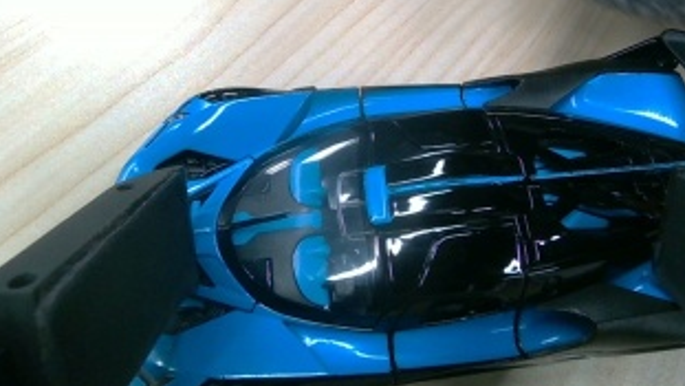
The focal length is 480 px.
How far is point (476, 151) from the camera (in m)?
0.092
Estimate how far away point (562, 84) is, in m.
0.109
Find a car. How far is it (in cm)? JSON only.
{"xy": [426, 217], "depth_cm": 8.5}
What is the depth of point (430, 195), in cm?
8.6
